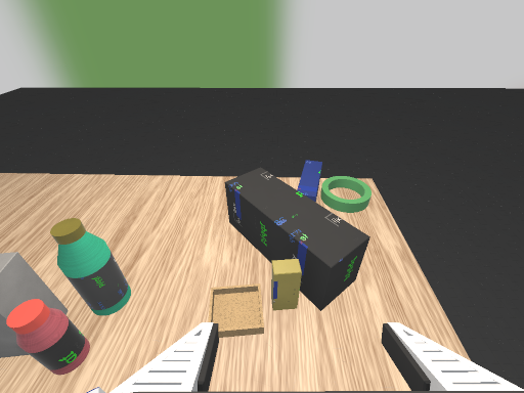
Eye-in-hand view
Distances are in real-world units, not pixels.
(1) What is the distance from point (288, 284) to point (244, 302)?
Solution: 8.3 centimeters
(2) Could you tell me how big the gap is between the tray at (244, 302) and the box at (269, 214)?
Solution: 4.5 centimeters
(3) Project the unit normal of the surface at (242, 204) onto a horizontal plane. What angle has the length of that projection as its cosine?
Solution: 1 deg
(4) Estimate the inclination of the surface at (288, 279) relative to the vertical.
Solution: 0 deg
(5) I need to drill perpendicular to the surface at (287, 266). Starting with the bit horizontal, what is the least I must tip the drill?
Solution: 90 deg
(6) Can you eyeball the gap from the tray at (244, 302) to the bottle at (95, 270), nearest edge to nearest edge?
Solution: 12.0 centimeters
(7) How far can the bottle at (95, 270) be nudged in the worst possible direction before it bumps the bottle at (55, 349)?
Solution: 2.9 centimeters
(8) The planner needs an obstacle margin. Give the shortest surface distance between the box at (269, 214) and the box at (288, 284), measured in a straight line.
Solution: 1.1 centimeters
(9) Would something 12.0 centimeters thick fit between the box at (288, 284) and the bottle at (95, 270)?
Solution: yes
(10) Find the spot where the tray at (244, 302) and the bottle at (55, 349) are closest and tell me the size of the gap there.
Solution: 14.7 centimeters
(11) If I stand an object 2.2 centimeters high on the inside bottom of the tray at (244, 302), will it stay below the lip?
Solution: no
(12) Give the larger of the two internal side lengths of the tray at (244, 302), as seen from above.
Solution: 6.4 centimeters
